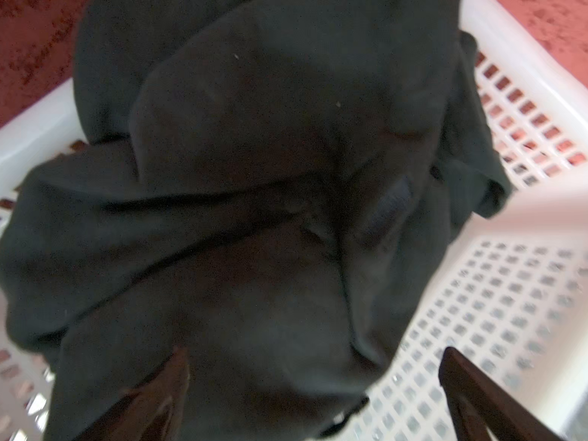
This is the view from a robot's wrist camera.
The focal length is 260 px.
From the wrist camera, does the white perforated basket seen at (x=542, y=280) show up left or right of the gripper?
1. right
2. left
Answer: 1. right
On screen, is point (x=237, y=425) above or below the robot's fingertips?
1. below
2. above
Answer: 1. below
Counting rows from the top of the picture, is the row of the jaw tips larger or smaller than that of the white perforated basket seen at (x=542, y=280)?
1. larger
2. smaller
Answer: 1. larger
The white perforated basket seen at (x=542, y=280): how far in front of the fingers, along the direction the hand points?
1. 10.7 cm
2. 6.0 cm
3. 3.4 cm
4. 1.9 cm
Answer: 2. 6.0 cm
